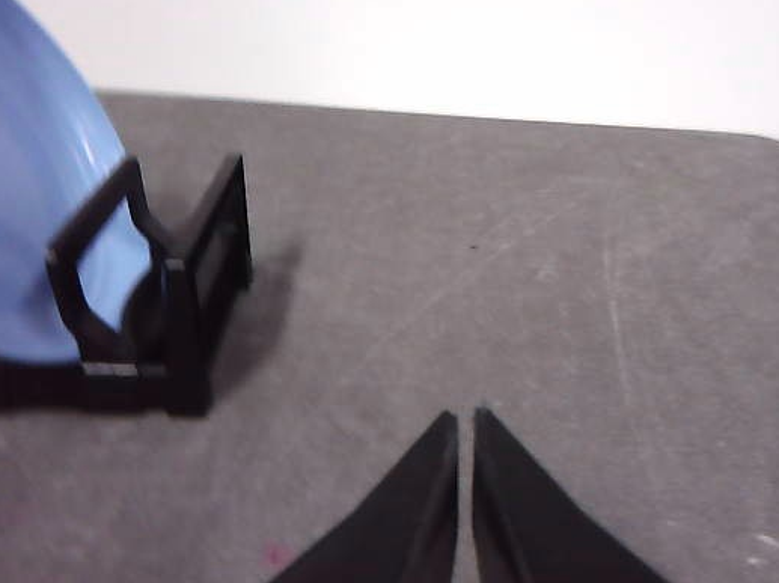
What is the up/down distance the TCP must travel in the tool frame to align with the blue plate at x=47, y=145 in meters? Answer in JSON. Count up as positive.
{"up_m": 0.002}
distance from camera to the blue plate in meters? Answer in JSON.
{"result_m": 0.366}
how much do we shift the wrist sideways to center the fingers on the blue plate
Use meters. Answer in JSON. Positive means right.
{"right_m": -0.223}
